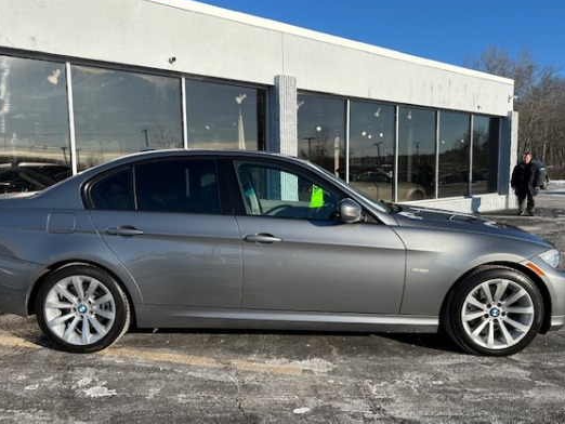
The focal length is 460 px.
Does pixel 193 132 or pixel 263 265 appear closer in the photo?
pixel 263 265

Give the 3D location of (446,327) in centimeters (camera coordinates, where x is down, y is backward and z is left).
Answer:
(89, -360, -127)

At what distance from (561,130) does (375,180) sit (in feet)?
163

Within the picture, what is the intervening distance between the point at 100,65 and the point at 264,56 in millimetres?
3119

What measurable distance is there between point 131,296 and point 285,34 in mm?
7040

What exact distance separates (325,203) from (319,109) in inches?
274

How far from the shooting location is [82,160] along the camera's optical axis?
715cm

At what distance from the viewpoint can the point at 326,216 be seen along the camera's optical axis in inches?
142

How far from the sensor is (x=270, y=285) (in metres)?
3.52

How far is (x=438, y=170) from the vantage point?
13.1 meters

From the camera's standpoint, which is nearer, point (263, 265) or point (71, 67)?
point (263, 265)

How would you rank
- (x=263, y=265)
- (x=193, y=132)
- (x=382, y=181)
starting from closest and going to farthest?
1. (x=263, y=265)
2. (x=193, y=132)
3. (x=382, y=181)

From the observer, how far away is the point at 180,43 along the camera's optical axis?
308 inches

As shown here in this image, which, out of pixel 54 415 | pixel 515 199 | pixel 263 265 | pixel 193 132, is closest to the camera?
pixel 54 415

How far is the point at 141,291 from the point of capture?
11.7 ft

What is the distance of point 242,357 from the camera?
11.8 feet

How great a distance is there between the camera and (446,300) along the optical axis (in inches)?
140

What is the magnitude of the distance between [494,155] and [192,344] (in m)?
14.0

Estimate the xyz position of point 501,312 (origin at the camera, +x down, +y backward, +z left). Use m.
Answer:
(0.76, -3.56, -1.67)

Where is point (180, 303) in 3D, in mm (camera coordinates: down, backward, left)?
(717, -3582, 803)

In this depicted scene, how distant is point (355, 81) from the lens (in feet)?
34.4

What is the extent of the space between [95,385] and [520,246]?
10.8ft

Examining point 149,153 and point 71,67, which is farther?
point 71,67
